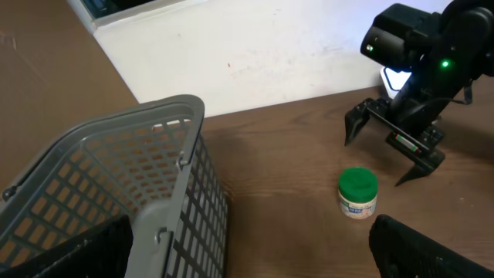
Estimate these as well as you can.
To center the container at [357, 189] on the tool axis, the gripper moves 8 inches right and 8 inches down.
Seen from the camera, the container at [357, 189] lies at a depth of 17 inches.
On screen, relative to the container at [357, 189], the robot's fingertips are lower.
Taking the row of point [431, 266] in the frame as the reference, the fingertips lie above it.
